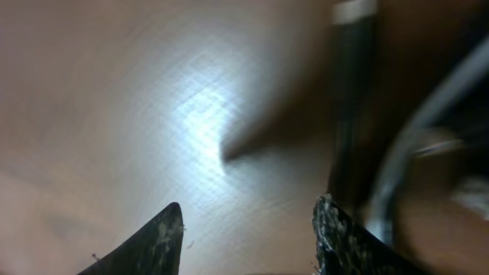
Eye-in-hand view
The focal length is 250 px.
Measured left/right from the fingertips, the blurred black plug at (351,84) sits 1.4 in right.
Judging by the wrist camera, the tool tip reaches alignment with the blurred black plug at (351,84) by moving up.
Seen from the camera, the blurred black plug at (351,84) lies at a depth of 3.2 in.
